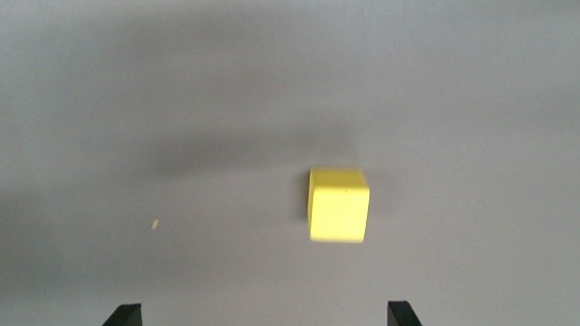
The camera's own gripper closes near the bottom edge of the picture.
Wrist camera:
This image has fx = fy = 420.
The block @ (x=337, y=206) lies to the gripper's right.
